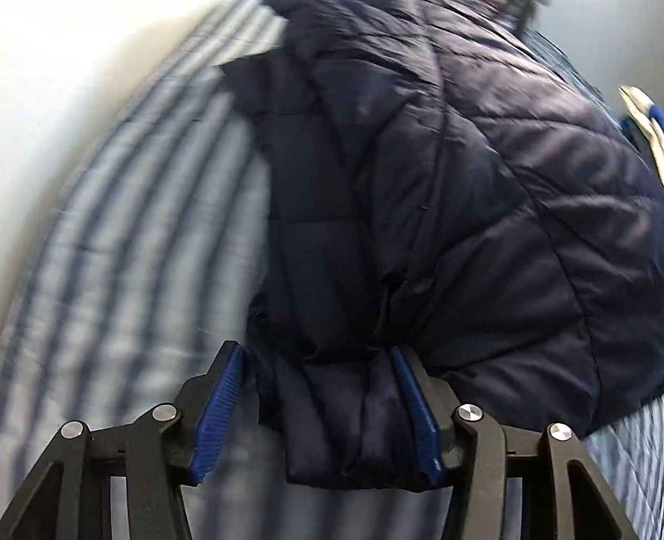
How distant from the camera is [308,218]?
123 millimetres

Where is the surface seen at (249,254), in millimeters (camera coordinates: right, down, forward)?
(-38, -7, 147)

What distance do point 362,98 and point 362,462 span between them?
131mm

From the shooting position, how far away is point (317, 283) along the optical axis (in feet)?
0.372

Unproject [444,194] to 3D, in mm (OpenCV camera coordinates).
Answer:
(39, -26, 107)

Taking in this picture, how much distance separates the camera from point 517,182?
11.2 cm

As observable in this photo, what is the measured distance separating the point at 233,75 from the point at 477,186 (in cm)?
18.7

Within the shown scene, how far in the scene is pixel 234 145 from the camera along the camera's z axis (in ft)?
0.586

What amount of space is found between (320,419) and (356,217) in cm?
7.2

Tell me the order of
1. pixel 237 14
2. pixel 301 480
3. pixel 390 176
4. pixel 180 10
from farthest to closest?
pixel 237 14, pixel 180 10, pixel 390 176, pixel 301 480

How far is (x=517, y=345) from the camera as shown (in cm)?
10.2

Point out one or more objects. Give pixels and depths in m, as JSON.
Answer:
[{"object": "blue-and-white striped bed", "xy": [116, 229], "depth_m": 0.138}, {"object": "dark navy quilted puffer jacket", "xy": [461, 208], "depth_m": 0.106}]

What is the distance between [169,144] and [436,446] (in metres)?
0.200

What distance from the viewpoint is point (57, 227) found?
0.424ft

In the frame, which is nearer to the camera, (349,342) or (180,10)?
(349,342)

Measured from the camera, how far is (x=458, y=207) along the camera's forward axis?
0.348 feet

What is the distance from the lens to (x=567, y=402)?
89 mm
